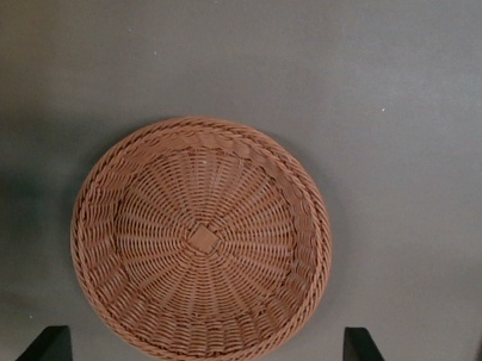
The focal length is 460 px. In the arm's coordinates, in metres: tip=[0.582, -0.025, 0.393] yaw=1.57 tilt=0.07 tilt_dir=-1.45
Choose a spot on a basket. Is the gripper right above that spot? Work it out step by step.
Basket: at (202, 240)
Going straight down, the gripper lands at: (255, 174)
Offset right in the picture ≈ -0.064 m
Offset up in the picture ≈ -0.080 m
Picture right, in the arm's axes = (cos(yaw), sin(yaw)) = (cos(1.57), sin(1.57)) = (0.001, 1.000)
Picture up, in the arm's axes = (-sin(yaw), cos(yaw)) = (-1.000, 0.001)
Move = offset right · picture right + offset up · picture up = -0.064 · (0.001, 1.000) + (-0.080) · (-1.000, 0.001) = (0.080, -0.064) m
Target = tip + move = (0.582, -0.025) + (0.080, -0.064) = (0.662, -0.089) m
Length of the move = √(0.080² + (-0.064)²) = 0.102 m
Lined up (within 0.02 m)? 0.102 ≥ 0.02, so no
